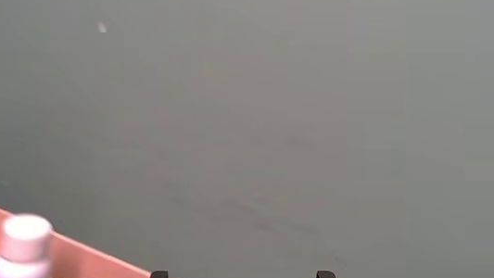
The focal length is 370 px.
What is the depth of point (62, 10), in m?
0.526
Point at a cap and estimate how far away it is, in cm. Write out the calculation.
Position in the image: (25, 231)
Edge pixels: (24, 261), (28, 214)
Apparent size = √((28 − 24)² + (261 − 214)²) = 47 px
True size ≈ 3.9 cm
Depth = focal length × true size ÷ apparent size = 370 × 3.9 ÷ 47 = 30.7 cm
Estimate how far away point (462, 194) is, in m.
0.413
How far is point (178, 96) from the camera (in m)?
0.494
